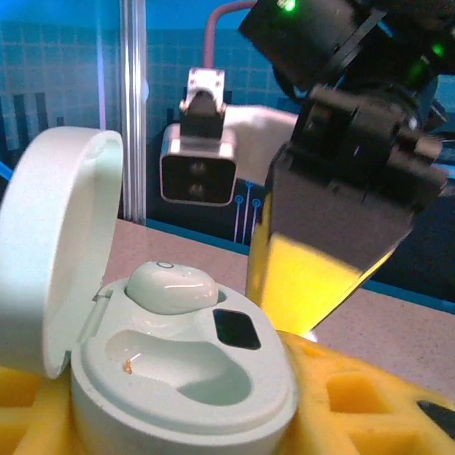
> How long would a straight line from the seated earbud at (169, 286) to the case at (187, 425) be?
35 millimetres
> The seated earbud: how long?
21 millimetres
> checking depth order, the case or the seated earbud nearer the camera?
The case
